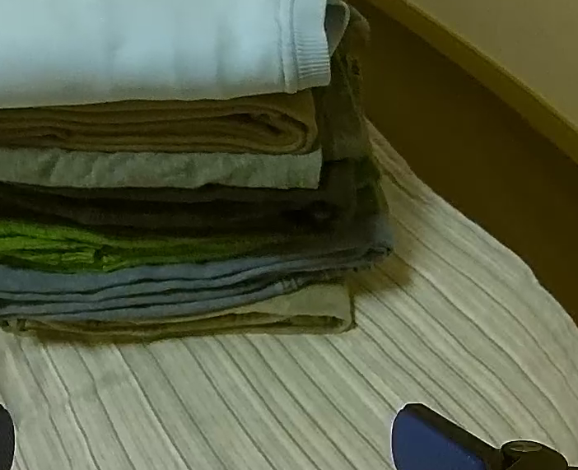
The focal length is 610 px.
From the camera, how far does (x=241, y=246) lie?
0.403 m

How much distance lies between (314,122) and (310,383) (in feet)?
0.669

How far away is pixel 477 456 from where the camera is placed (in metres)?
0.095

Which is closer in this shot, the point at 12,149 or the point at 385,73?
the point at 12,149

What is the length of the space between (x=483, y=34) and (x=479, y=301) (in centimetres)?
114.5

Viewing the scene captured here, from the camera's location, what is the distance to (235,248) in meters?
0.404

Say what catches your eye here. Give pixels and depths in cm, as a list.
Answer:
- pale blue sweatshirt (101, 6): 29.2 cm

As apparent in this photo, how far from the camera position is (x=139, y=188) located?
0.345m

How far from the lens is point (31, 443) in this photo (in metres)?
0.410

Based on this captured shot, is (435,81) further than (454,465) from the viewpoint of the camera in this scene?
Yes

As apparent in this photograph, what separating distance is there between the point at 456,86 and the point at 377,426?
1.309 meters

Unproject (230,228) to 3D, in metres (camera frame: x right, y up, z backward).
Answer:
(-0.037, 0.004, -0.387)

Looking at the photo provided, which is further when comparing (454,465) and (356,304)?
(356,304)

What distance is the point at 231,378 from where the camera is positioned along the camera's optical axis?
0.439 metres

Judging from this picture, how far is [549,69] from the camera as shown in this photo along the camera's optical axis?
4.249 ft

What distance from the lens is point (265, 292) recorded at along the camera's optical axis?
0.434 metres

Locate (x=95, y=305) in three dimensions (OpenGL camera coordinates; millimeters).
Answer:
(-139, -51, -422)

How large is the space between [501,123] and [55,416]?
1346 millimetres
